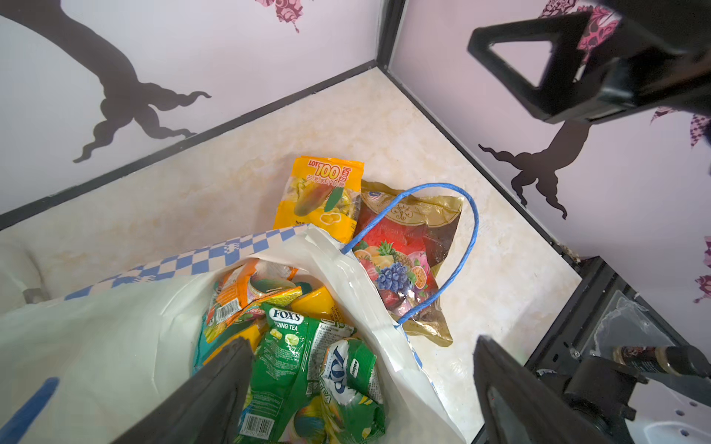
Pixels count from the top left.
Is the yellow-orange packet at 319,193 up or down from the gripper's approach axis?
down
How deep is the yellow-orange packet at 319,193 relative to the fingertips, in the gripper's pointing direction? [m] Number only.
0.348
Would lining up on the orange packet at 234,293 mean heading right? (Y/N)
N
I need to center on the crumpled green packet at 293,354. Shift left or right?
left
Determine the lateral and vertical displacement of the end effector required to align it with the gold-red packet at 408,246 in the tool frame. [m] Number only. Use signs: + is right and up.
(0.089, -0.158)
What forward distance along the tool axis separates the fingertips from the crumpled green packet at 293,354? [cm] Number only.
14.0
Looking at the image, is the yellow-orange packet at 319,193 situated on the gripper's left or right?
left
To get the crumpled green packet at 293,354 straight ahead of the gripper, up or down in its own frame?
down
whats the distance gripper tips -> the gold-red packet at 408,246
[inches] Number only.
13.7
